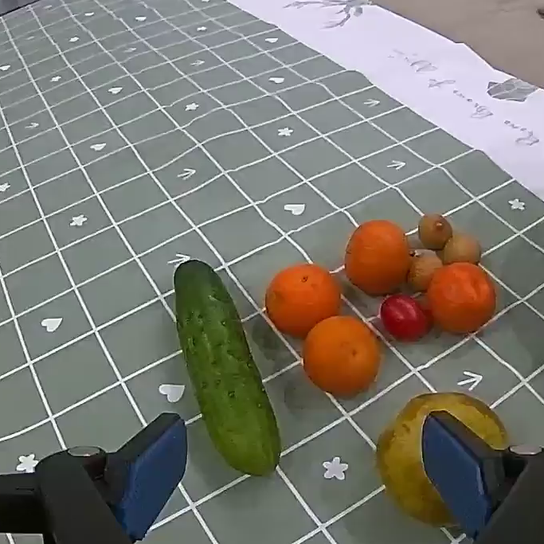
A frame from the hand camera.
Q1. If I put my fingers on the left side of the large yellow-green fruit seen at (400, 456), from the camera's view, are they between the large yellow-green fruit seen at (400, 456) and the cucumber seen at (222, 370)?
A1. Yes

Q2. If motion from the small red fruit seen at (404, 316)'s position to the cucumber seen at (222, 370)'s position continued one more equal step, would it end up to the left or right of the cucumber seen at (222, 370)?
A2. Left

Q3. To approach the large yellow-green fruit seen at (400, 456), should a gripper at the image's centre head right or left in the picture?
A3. Right

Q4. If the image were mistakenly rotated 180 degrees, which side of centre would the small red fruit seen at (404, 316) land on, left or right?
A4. Left

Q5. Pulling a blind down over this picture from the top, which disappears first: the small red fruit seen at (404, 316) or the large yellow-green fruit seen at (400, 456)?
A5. The small red fruit

